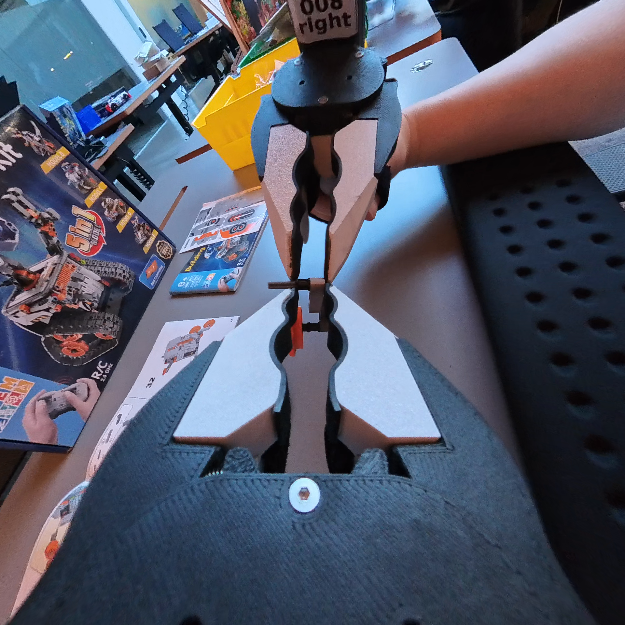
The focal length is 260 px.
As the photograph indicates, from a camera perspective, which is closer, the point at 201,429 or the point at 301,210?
the point at 201,429

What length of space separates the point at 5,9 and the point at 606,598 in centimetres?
634.4

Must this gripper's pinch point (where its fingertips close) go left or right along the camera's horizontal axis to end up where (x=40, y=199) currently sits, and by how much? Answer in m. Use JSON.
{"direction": "left", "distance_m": 0.302}

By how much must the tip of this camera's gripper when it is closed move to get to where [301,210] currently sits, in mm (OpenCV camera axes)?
(-6, -47, 5)

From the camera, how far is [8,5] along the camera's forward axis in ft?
10.763

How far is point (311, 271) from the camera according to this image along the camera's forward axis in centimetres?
29.8

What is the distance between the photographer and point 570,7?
0.694m

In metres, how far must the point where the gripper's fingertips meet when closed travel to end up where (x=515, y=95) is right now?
0.236

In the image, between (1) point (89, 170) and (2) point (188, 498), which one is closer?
(2) point (188, 498)

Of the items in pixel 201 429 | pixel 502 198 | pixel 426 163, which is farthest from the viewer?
pixel 426 163

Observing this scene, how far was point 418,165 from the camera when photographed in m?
0.251

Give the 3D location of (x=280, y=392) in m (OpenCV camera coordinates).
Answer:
(-0.009, 0.023, 0.075)

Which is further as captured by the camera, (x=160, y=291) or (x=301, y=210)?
(x=160, y=291)

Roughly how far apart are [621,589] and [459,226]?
23.5cm

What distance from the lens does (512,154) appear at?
0.803 feet

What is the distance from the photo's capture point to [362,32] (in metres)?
0.168

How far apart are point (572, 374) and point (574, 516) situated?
68mm

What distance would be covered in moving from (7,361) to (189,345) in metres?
0.162

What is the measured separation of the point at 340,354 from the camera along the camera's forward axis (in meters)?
0.101

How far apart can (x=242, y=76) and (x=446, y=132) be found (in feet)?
1.792

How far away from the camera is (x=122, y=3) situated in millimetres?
4543

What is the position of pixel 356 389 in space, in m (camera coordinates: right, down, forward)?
(0.013, 0.022, 0.076)

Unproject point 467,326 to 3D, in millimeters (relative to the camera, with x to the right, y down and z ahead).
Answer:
(118, 10, 199)

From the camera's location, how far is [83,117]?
1952 mm

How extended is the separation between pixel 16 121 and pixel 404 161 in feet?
1.347

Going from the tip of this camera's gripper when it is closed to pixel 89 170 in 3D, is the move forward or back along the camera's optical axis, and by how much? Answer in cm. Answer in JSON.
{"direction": "forward", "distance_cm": 19.0}

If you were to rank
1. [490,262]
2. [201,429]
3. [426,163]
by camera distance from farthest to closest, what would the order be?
[426,163], [490,262], [201,429]
